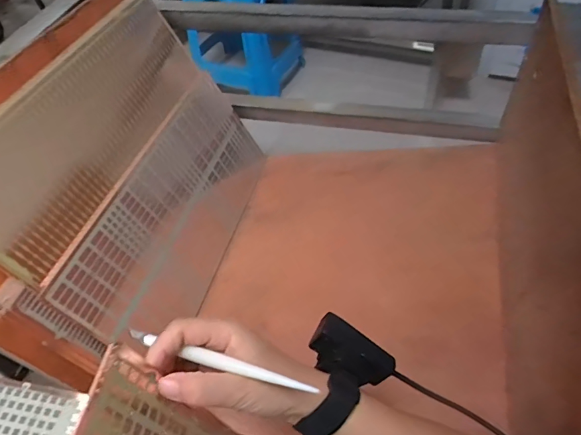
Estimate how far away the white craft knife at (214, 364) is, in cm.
30.5
